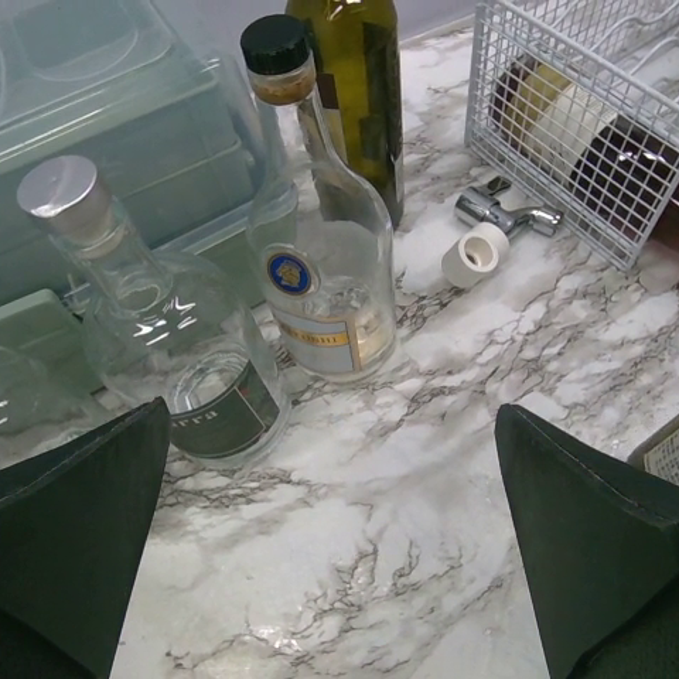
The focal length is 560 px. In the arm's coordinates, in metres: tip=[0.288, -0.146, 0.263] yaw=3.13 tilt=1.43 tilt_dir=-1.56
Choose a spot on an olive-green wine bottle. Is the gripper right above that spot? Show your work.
Olive-green wine bottle: pixel (354, 36)
Spot straight below the gripper: (385, 575)
Offset right in the picture ≈ 0.000 m
Offset up in the picture ≈ 0.279 m
Picture right, in the arm's axes = (cos(yaw), sin(yaw)) = (cos(3.13), sin(3.13)) = (-1.000, 0.012)
Picture up, in the arm's axes = (-sin(yaw), cos(yaw)) = (-0.012, -1.000)
Move = offset right · picture right + offset up · picture up = 0.000 · (-1.000, 0.012) + 0.279 · (-0.012, -1.000) = (-0.003, -0.279) m
New position = tip + move = (0.288, -0.146) + (-0.003, -0.279) = (0.285, -0.425) m
Distance to move = √((-0.003)² + (-0.279)²) = 0.279 m
Lined up (within 0.02 m)? 0.279 ≥ 0.02, so no
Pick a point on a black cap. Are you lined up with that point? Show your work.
Black cap: pixel (275, 43)
Spot straight below the gripper: (385, 575)
Offset right in the picture ≈ -0.026 m
Offset up in the picture ≈ 0.162 m
Picture right, in the arm's axes = (cos(yaw), sin(yaw)) = (cos(3.13), sin(3.13)) = (-1.000, 0.012)
Picture up, in the arm's axes = (-sin(yaw), cos(yaw)) = (-0.012, -1.000)
Move = offset right · picture right + offset up · picture up = -0.026 · (-1.000, 0.012) + 0.162 · (-0.012, -1.000) = (0.024, -0.162) m
New position = tip + move = (0.288, -0.146) + (0.024, -0.162) = (0.312, -0.308) m
Distance to move = √(0.024² + (-0.162)²) = 0.164 m
Lined up (within 0.02 m)? 0.164 ≥ 0.02, so no
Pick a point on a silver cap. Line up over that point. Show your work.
Silver cap: pixel (64, 194)
Spot straight below the gripper: (385, 575)
Offset right in the picture ≈ -0.109 m
Offset up in the picture ≈ 0.101 m
Picture right, in the arm's axes = (cos(yaw), sin(yaw)) = (cos(3.13), sin(3.13)) = (-1.000, 0.012)
Picture up, in the arm's axes = (-sin(yaw), cos(yaw)) = (-0.012, -1.000)
Move = offset right · picture right + offset up · picture up = -0.109 · (-1.000, 0.012) + 0.101 · (-0.012, -1.000) = (0.108, -0.102) m
New position = tip + move = (0.288, -0.146) + (0.108, -0.102) = (0.396, -0.248) m
Distance to move = √(0.108² + (-0.102)²) = 0.149 m
Already lined up (within 0.02 m)? 0.149 ≥ 0.02, so no
